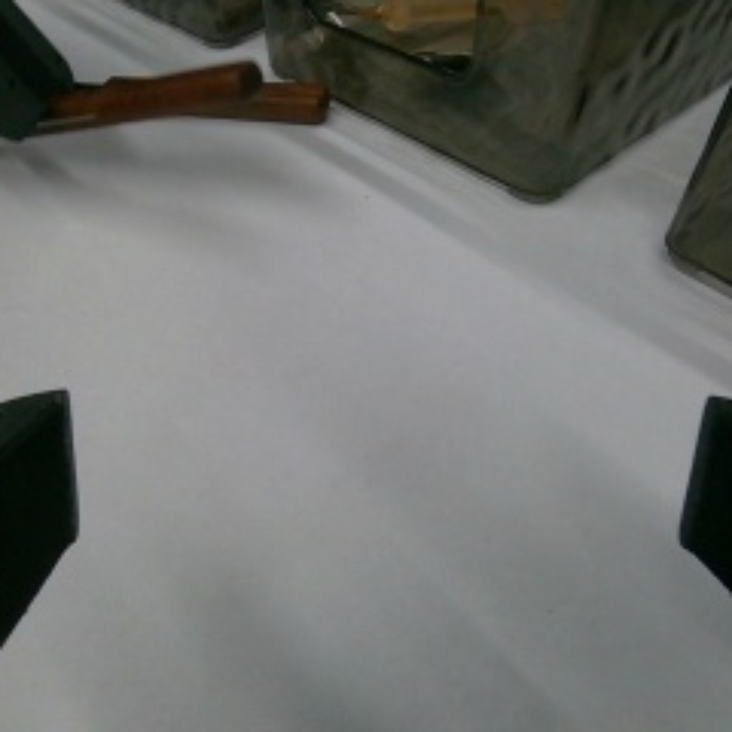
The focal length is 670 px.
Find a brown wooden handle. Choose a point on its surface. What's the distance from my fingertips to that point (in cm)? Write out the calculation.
Where the fingertips would meet: pixel (363, 405), depth ≈ 11.2 cm
Brown wooden handle: pixel (129, 99), depth ≈ 24.0 cm
Ahead = object depth − fingertip depth = 24.0 − 11.2 = 12.8 cm
Right of the fingertips ≈ -7.5 cm
Down from the fingertips ≈ -10.4 cm
Straight-line distance = √(ahead² + right² + down²) = √(12.8² + (-7.5)² + (-10.4)²) = 18.1 cm
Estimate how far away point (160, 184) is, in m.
0.242
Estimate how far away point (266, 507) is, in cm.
15.4
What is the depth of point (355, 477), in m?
0.157
